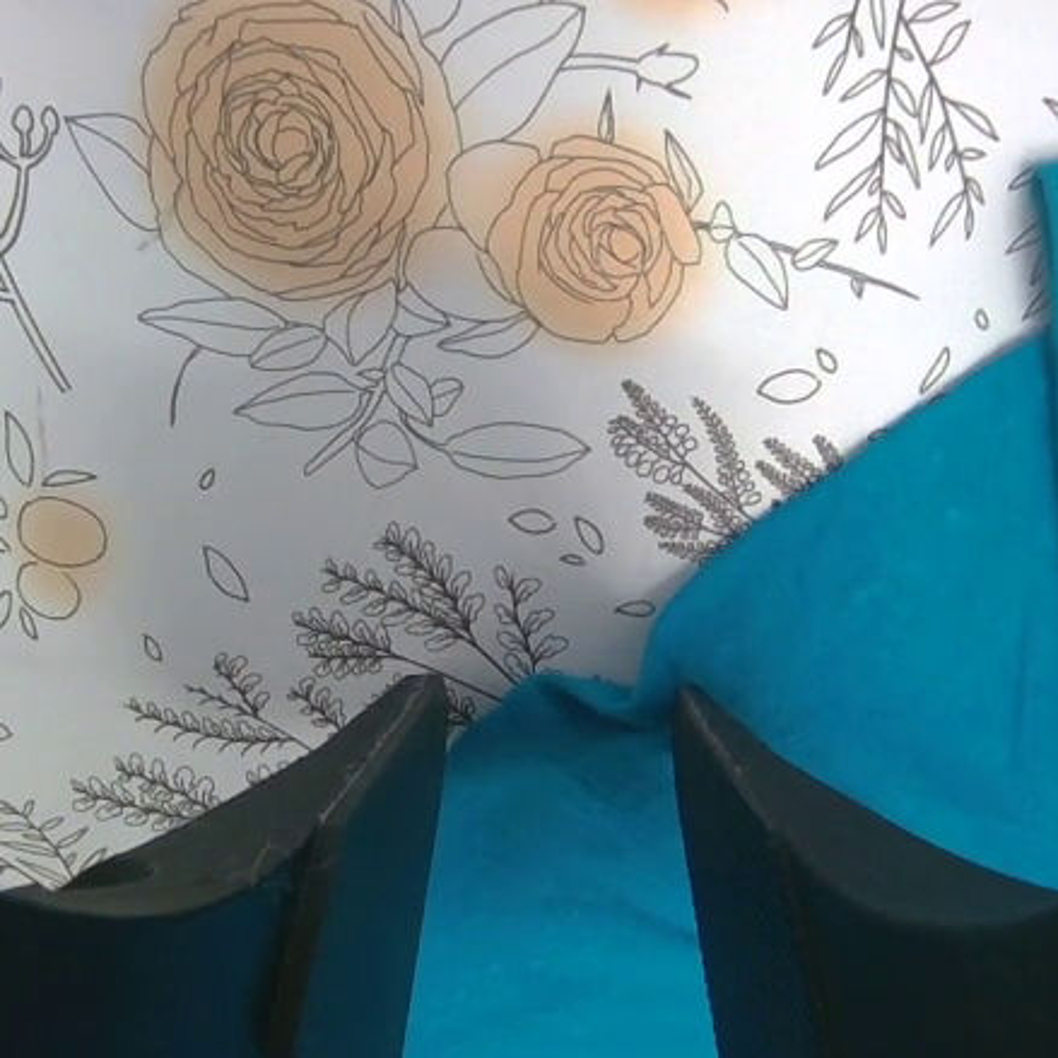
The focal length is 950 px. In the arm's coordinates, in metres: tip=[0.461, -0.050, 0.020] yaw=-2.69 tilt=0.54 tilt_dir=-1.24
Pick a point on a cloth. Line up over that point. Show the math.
Cloth: at (1051, 627)
Where the gripper would land: (549, 694)
Gap right in the picture ~ 0.081 m
Gap up in the picture ~ 0.011 m
Picture right, in the arm's axes = (cos(yaw), sin(yaw)) = (cos(-2.69), sin(-2.69)) = (-0.900, -0.436)
Picture up, in the arm's axes = (-sin(yaw), cos(yaw)) = (0.436, -0.900)
Move = gap right * picture right + gap up * picture up = 0.081 * (-0.900, -0.436) + 0.011 * (0.436, -0.900) = (-0.068, -0.045) m
Goal = tip + move = (0.461, -0.050) + (-0.068, -0.045) = (0.393, -0.095) m
Distance to move = sqrt((-0.068)**2 + (-0.045)**2) = 0.082 m
Lined up already (within 0.02 m)? 0.082 >= 0.02, so no
